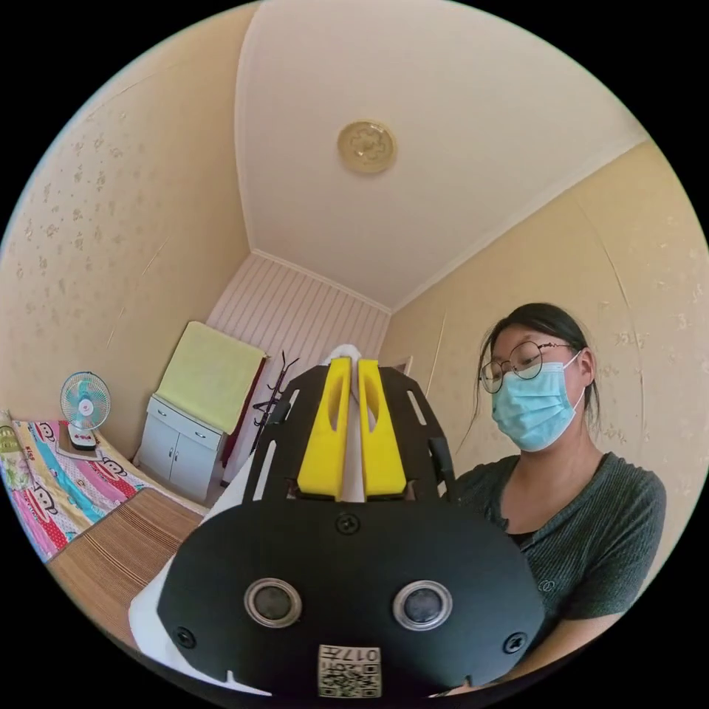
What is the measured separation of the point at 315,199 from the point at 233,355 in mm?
2039

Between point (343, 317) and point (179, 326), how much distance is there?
2.27 m

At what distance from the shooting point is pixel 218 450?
1840 mm

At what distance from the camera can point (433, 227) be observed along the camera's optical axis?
1857 mm

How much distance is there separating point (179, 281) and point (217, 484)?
2356 millimetres

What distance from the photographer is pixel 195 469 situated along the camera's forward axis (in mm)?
1634

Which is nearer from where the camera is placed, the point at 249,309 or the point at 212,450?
the point at 212,450

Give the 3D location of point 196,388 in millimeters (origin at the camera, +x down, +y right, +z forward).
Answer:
(319, -1854, 1920)

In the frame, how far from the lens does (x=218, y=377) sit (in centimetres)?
205.9

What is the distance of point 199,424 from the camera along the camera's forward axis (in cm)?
176.7

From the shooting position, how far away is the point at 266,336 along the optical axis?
2646 mm

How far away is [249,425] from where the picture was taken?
2.30m

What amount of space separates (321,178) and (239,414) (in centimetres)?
271.5

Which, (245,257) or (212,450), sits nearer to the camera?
(212,450)

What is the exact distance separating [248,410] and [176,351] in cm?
115.9

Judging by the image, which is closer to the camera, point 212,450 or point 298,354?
point 212,450

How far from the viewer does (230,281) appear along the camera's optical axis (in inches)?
101.72

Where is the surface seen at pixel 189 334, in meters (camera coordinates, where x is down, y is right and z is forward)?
(-0.313, -2.046, 1.984)

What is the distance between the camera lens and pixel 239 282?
103.76 inches

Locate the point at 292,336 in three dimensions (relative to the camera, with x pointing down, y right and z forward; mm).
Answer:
(-334, -928, 2799)

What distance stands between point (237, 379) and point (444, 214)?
287.0 cm
